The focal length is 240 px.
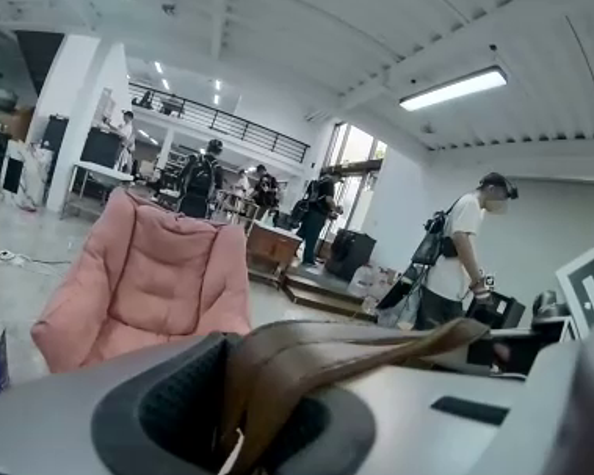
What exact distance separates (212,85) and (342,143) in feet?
10.981

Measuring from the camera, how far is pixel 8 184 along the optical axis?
4.536 feet

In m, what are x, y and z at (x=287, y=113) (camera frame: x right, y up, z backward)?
(-0.090, 2.667, -4.816)

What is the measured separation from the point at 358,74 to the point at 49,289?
11.920 feet

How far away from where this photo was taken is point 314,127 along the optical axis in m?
5.118

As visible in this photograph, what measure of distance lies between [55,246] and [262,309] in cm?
210.7

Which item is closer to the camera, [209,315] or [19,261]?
[209,315]

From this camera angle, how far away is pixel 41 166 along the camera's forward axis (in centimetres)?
169.9

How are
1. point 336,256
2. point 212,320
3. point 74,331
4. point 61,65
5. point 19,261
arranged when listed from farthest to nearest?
point 336,256 > point 61,65 > point 19,261 > point 212,320 > point 74,331

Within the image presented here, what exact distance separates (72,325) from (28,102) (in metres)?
5.151

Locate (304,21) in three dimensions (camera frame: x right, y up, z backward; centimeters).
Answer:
(23.1, 206.9, -184.7)

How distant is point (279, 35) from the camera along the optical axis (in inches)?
83.63

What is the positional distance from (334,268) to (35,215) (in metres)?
4.571

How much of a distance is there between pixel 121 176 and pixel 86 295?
2556 millimetres

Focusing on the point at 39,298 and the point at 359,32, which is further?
the point at 359,32

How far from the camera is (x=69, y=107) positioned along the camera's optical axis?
207.3 cm

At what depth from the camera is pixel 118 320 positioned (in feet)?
2.100

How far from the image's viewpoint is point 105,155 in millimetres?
2315

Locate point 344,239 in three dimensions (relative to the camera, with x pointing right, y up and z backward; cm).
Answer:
(84.5, -3.1, -441.4)

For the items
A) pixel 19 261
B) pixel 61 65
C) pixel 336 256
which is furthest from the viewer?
pixel 336 256

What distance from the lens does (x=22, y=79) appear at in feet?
5.806

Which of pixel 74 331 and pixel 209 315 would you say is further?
pixel 209 315

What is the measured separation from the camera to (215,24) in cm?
183.0
